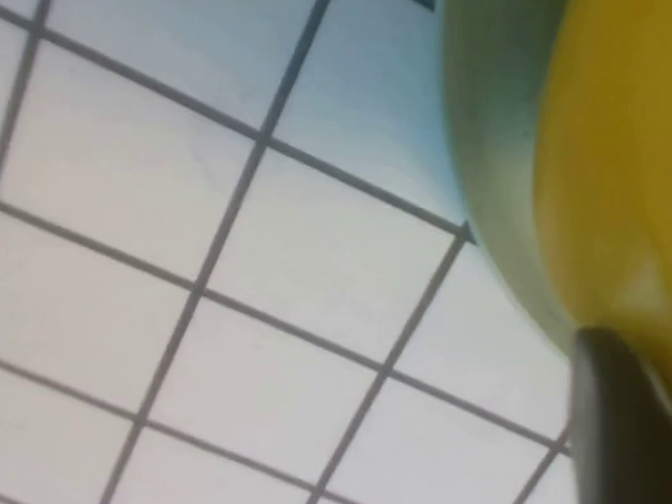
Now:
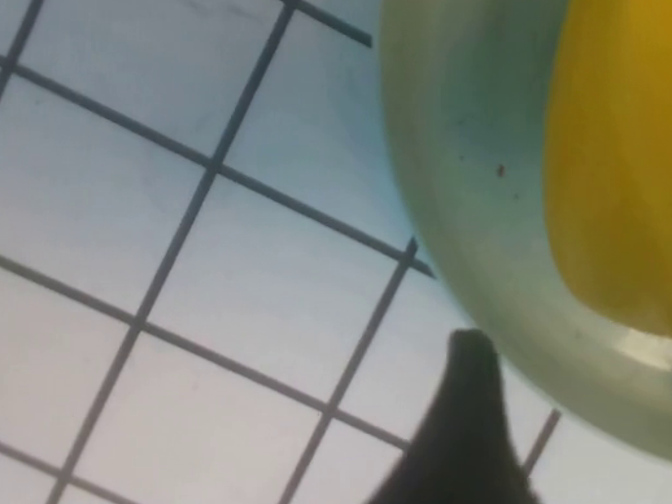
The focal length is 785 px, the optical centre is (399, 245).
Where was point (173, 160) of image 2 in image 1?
[221, 132]
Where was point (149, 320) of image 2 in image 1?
[209, 286]
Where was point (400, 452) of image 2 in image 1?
[454, 408]
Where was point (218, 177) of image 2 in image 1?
[268, 150]
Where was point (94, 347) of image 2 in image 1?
[157, 311]
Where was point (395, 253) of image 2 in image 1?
[450, 227]
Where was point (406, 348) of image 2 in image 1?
[462, 316]
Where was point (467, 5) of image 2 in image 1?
out of view
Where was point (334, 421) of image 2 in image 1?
[389, 379]
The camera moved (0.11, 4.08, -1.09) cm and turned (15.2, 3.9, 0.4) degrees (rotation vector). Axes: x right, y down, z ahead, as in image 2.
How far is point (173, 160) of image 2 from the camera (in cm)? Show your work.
Same point in image 1: (221, 132)
Lens distortion: small
Without the rotation = (221, 132) rotated by (-15.2, -3.9, -0.4) degrees = (164, 343)
Parallax in y = 343 − 160 = 183 px
Pixels from centre = 343 − 245 = 98 px
Depth = (focal length × move down − pixels from centre × move ahead) ÷ parallax = (785 × 4.08 − 98 × (-1.09)) ÷ 183 = (3202.8 − (-106.82)) ÷ 183 = 3309.62 ÷ 183 = 18.1 cm
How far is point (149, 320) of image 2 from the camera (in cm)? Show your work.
Same point in image 1: (209, 286)
Lens distortion: small
Without the rotation = (209, 286) rotated by (-15.2, -3.9, -0.4) degrees = (141, 508)
Parallax in y = 508 − 320 = 188 px
Pixels from centre = 508 − 245 = 263 px
Depth = (focal length × move down − pixels from centre × move ahead) ÷ parallax = (785 × 4.08 − 263 × (-1.09)) ÷ 188 = (3202.8 − (-286.67)) ÷ 188 = 3489.47 ÷ 188 = 18.6 cm
